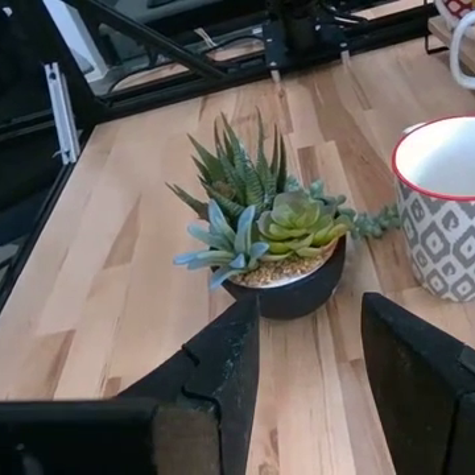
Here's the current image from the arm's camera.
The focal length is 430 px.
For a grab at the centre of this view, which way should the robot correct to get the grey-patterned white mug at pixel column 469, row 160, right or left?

right

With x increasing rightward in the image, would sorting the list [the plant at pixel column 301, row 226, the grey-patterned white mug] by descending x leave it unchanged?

no

